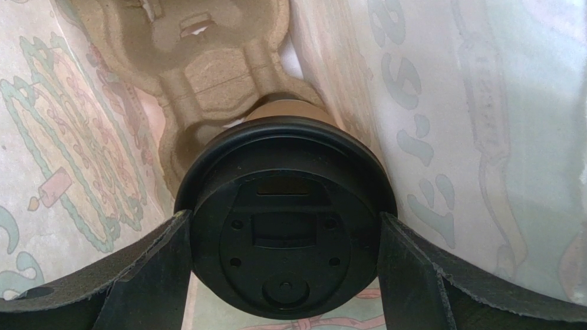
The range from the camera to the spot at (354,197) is 13.1 cm.
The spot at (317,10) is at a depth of 20.2 cm.
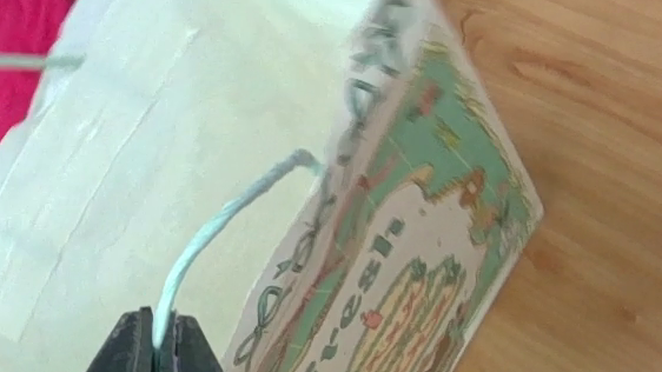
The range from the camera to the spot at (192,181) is 25.5 cm.
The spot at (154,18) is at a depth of 25.7 cm.
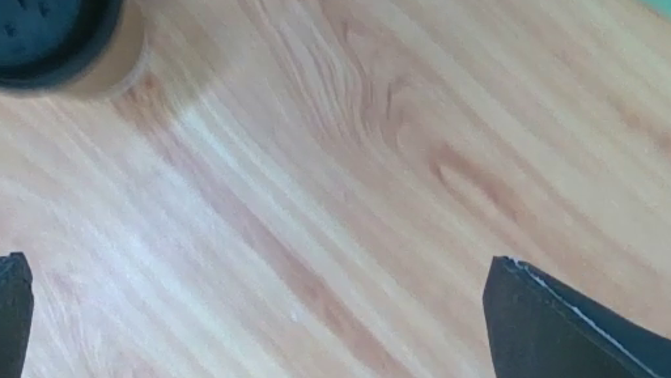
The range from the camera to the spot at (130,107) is 44.9 cm.
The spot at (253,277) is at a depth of 43.6 cm.
